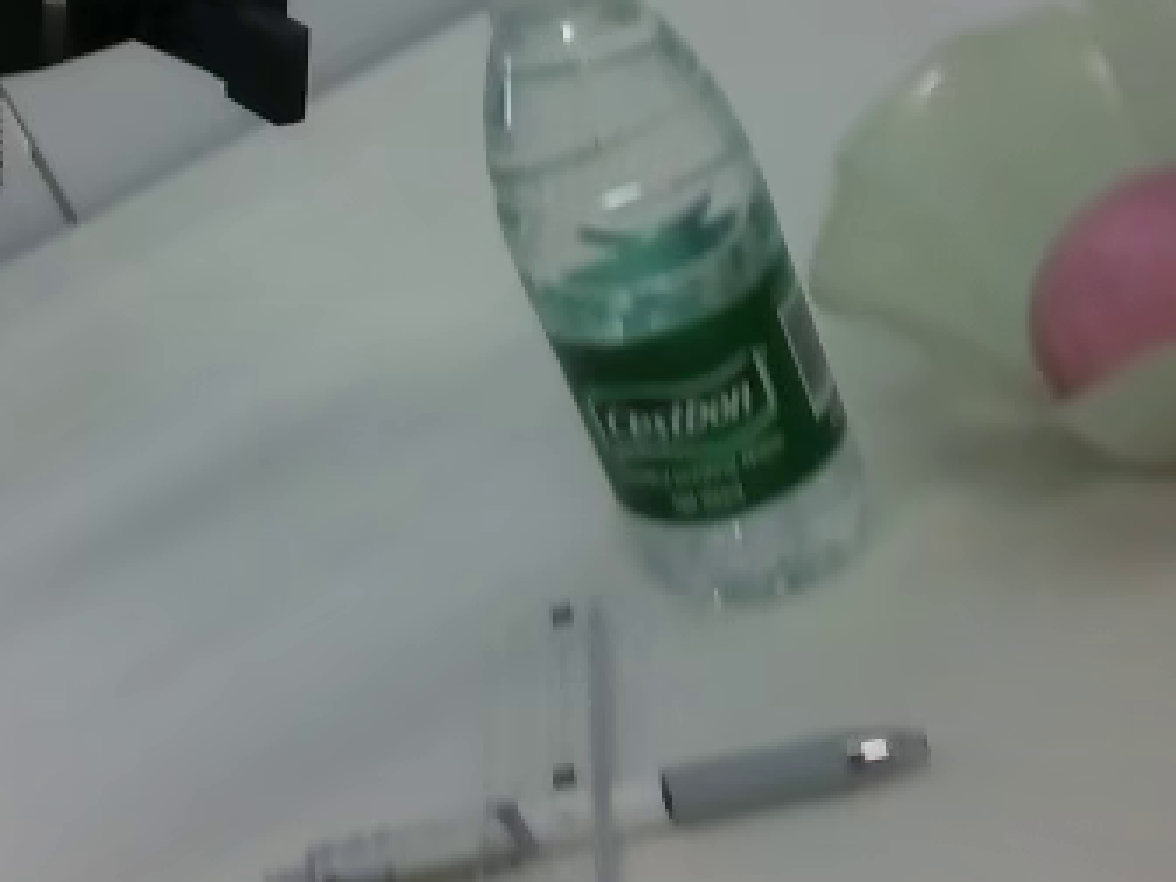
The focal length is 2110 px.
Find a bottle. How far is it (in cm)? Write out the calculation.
Pixel: (635, 201)
Edges: (529, 287), (765, 189)
Span in pixels = sqrt((765 - 529)^2 + (287 - 189)^2) = 256 px
Physical span: about 5.7 cm
Distance = focal length * physical span / span in pixels = 2110 * 5.7 / 256 = 47.0 cm
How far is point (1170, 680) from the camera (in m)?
0.433
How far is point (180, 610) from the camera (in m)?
0.594
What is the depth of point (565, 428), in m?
0.602
